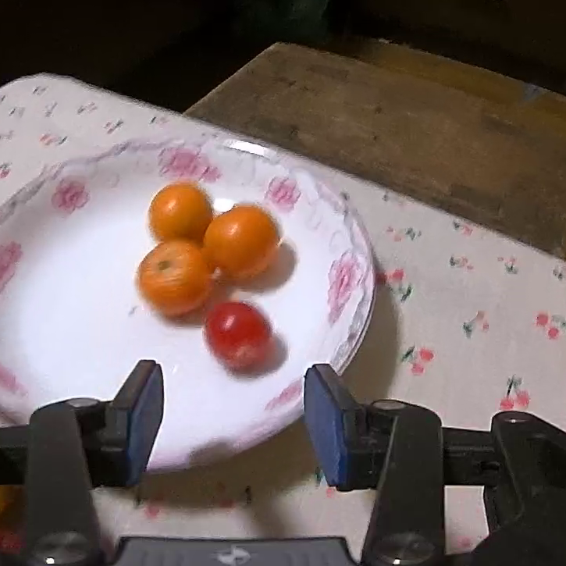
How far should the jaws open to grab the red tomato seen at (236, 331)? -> about 2.6 centimetres
